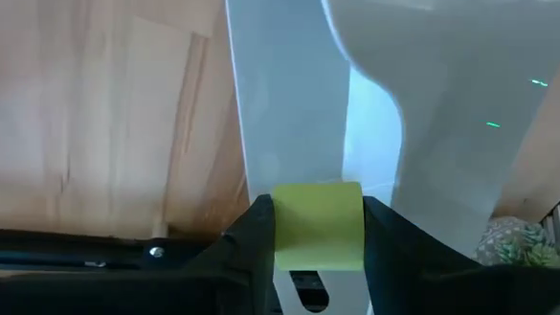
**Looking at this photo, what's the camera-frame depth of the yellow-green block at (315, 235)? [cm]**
Around 9.5 cm.

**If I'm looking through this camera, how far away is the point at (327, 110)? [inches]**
Around 8.2 in.

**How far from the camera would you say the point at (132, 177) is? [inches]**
Around 8.7 in.

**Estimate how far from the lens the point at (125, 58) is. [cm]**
Around 18.0 cm.

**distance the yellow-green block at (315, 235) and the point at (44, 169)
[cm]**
Around 20.1 cm.

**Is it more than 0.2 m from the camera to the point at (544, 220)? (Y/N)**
Y.

